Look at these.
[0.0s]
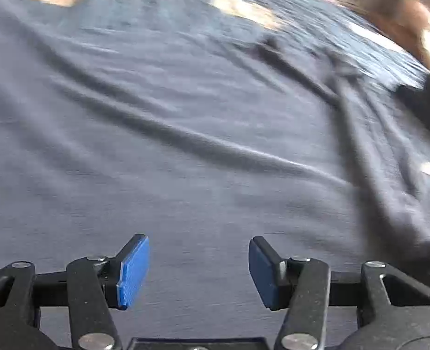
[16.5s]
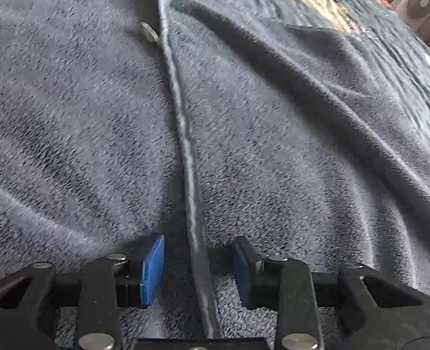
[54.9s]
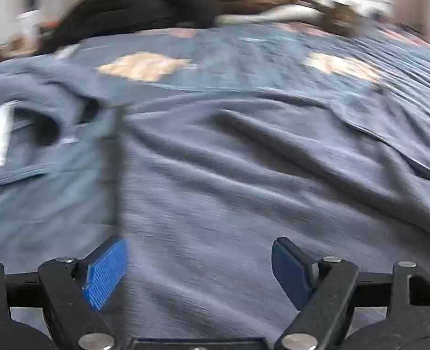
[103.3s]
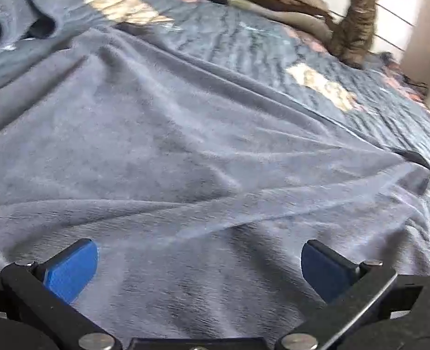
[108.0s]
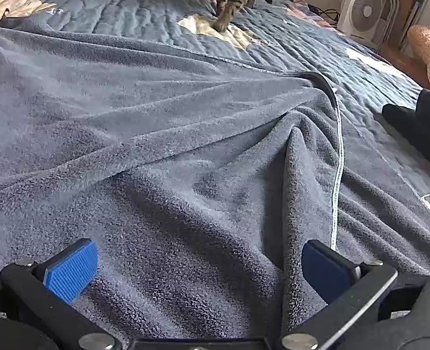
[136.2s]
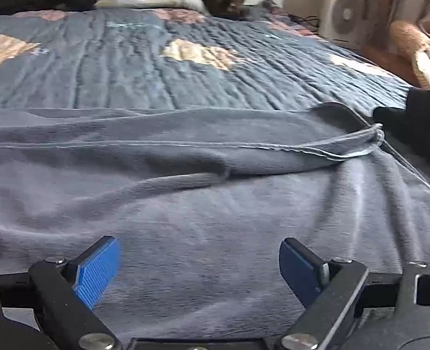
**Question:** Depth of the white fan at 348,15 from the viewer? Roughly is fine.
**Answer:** Somewhere near 170 centimeters.

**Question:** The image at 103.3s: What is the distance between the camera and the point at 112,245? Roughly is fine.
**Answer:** Roughly 23 centimeters.

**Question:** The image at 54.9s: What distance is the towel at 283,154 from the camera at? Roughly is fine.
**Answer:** It's roughly 40 centimeters from the lens.

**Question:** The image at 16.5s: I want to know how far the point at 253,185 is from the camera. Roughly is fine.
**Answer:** About 18 centimeters from the camera.

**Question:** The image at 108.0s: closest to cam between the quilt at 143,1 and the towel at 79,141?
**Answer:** Pretty sure it's the towel.

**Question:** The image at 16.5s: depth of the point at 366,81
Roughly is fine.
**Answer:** It's 30 centimeters away.

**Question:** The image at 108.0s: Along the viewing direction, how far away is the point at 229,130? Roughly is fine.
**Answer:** Maybe 39 centimeters.

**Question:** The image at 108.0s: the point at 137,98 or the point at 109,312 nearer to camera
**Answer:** Closer: the point at 109,312

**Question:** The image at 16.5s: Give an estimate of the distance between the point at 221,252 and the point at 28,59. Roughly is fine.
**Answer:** Around 14 centimeters, point to point.

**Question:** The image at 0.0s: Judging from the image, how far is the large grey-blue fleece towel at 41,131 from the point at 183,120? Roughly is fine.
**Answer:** Around 18 centimeters.

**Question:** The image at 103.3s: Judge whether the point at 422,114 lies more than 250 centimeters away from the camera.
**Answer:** no

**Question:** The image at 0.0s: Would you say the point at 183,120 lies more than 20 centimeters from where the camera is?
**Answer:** yes

